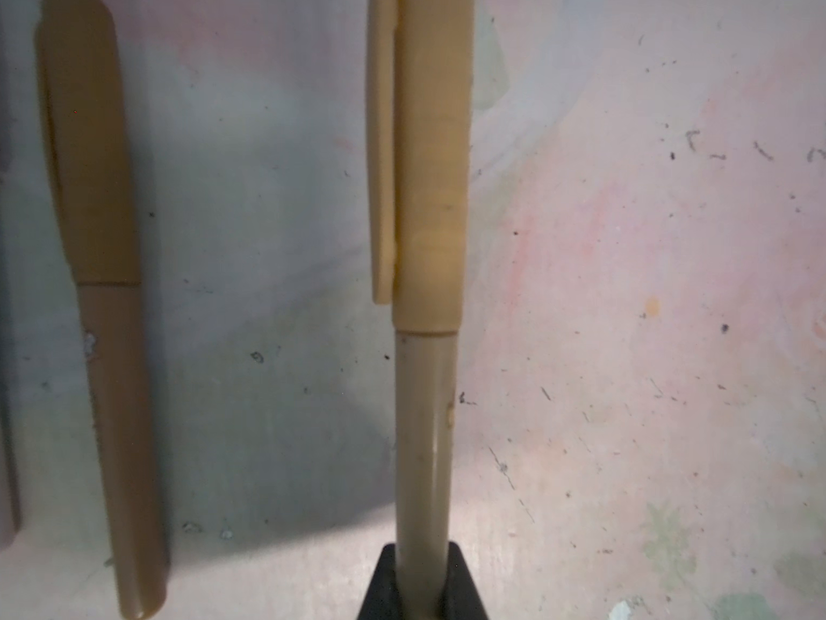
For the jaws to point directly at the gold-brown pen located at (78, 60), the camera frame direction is up.
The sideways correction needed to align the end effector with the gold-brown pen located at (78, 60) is 75 millimetres to the left.
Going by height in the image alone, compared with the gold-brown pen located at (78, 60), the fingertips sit lower.
